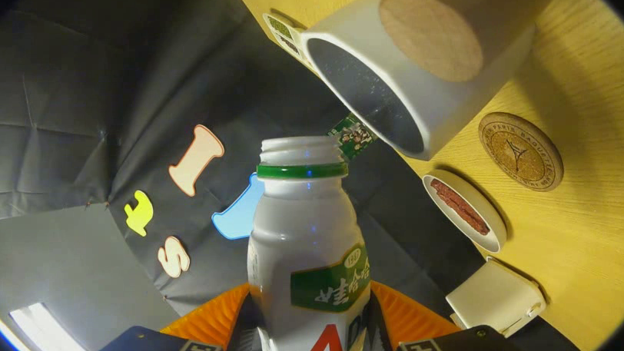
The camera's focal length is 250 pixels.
### Depth comparison between the white plastic bottle @ (307, 267) and the spot at (335, 74): which is farther? Return JSON.
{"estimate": "spot at (335, 74)"}

### depth of the spot at (293, 11)
[centimetres] Return JSON.
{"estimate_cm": 27.6}

### Which lies at a shorter distance from the camera: the round cork coaster @ (520, 152) or the spot at (180, 22)? Return JSON.
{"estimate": "round cork coaster @ (520, 152)"}

### Need depth of the spot at (139, 250) from the camera. [centimetres] Return JSON.
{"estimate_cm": 107.0}

### What is the depth value of the spot at (137, 197) (centimetres)? Return JSON.
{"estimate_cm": 104.1}

### Check whether the spot at (424, 204) lies at a greater depth than the spot at (231, 62). Return JSON.
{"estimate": false}

